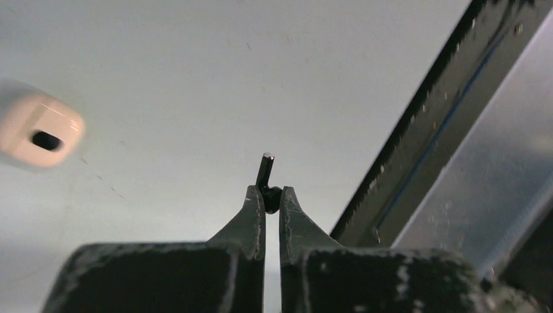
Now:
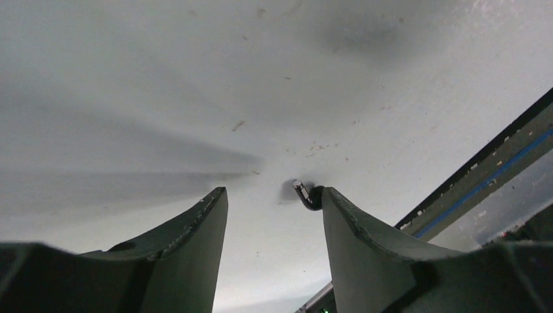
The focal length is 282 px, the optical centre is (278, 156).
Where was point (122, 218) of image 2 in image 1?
[164, 50]
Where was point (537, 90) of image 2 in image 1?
[428, 48]
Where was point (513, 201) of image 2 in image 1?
[476, 200]
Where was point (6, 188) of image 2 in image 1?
out of view
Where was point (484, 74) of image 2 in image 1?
[382, 16]
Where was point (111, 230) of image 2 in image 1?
[155, 60]
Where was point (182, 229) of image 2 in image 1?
on the gripper
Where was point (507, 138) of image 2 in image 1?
[428, 94]
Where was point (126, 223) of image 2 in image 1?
[165, 57]
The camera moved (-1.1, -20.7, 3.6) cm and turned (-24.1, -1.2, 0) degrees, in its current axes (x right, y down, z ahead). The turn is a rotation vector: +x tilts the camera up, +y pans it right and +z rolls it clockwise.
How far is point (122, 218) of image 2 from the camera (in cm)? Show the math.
Same point in image 1: (164, 50)
Lens distortion: small
With the camera's turn undone = (164, 50) rotated by (24.1, 1.2, 0) degrees = (136, -121)
Disparity in y = -121 - 218 = -339 px
Pixels from centre = -121 - 156 = -277 px
Depth = (focal length * move down - pixels from centre * move ahead) / disparity = (282 * (-20.7) - (-277) * 3.6) / (-339) = (-5837.4 - (-997.2)) / (-339) = -4840.2 / (-339) = 14.3 cm
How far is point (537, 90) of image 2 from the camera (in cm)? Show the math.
Same point in image 1: (428, 48)
Lens distortion: small
With the camera's turn undone = (428, 48) rotated by (24.1, 1.2, 0) degrees = (486, -130)
Disparity in y = -130 - 90 = -220 px
Pixels from centre = -130 - 156 = -286 px
Depth = (focal length * move down - pixels from centre * move ahead) / disparity = (282 * (-20.7) - (-286) * 3.6) / (-220) = (-5837.4 - (-1029.6)) / (-220) = -4807.8 / (-220) = 21.9 cm
